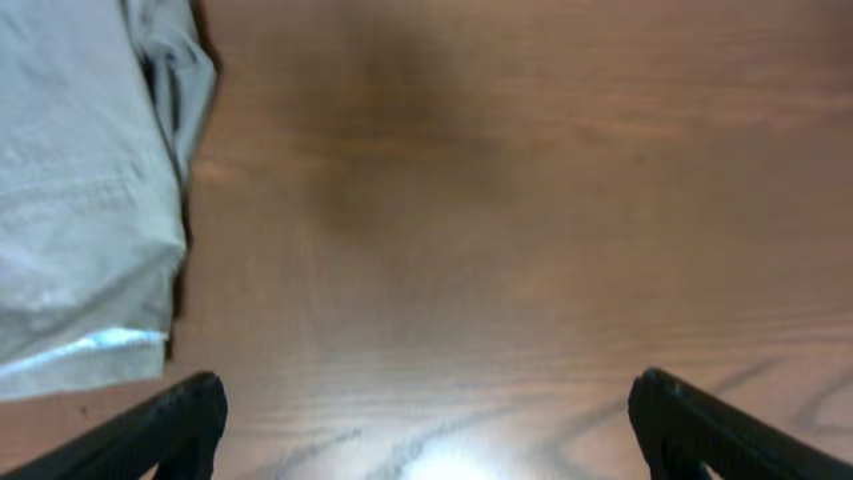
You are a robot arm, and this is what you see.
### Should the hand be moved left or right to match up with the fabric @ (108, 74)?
left

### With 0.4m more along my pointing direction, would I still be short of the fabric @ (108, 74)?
no

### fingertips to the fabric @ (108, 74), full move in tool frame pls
left by 0.195m, up by 0.049m, forward by 0.207m

